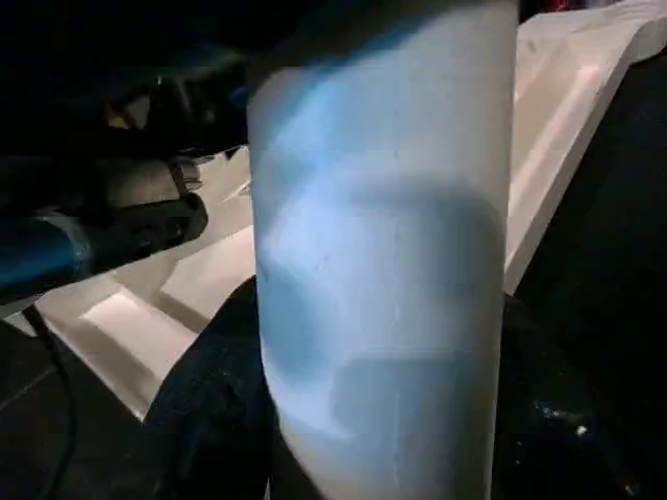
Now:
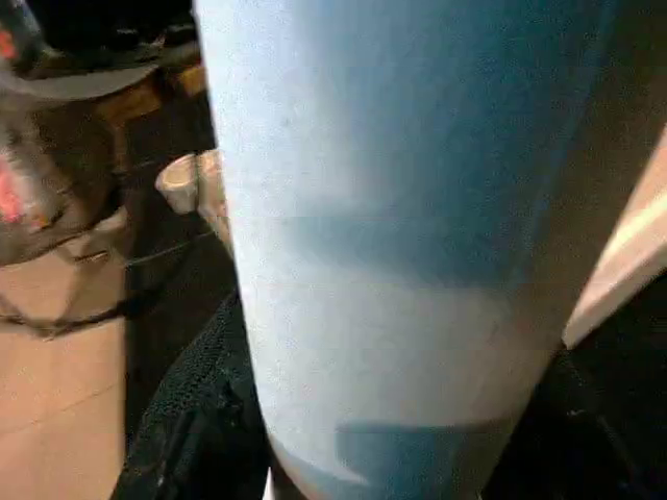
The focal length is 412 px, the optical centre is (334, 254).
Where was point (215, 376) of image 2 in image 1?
on the gripper
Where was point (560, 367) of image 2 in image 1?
on the gripper
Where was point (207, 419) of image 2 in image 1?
on the gripper
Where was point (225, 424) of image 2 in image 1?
on the gripper
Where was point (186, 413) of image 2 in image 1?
on the gripper
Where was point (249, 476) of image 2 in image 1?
on the gripper
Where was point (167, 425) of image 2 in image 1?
on the gripper
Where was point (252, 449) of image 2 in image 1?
on the gripper
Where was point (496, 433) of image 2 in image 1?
on the gripper
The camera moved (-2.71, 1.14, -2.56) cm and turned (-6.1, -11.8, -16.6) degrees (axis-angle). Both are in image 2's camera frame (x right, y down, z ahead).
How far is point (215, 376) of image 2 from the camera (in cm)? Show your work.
Same point in image 1: it moves with the camera, so can't triangulate
Estimated depth ≈ 7.0 cm
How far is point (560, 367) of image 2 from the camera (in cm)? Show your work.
Same point in image 1: it moves with the camera, so can't triangulate
Estimated depth ≈ 6.9 cm
